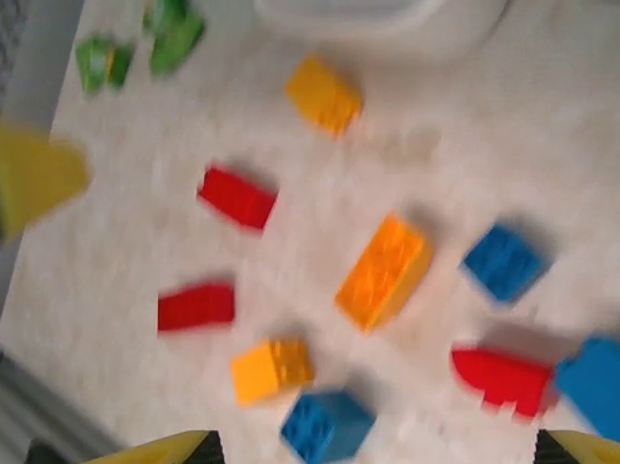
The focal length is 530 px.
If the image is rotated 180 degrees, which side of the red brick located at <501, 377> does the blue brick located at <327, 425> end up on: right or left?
Right
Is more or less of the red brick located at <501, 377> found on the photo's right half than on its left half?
More
